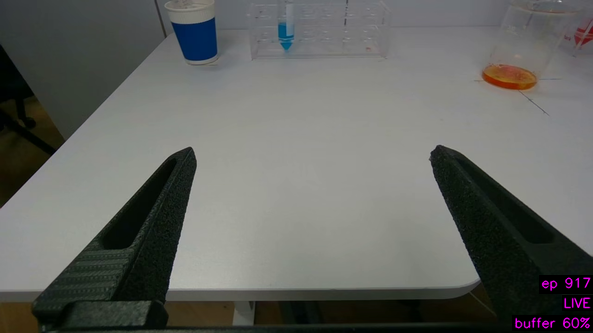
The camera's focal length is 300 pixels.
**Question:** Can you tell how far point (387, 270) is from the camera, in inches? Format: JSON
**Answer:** {"result_in": 9.0}

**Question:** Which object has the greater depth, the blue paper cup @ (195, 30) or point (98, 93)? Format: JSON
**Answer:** {"result": "point (98, 93)"}

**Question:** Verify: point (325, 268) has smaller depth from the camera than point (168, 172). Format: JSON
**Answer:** {"result": false}

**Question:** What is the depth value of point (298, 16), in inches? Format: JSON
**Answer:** {"result_in": 21.5}

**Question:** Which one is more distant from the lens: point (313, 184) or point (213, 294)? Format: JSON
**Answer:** {"result": "point (313, 184)"}

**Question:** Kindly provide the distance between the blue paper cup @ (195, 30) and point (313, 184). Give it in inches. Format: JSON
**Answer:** {"result_in": 13.7}

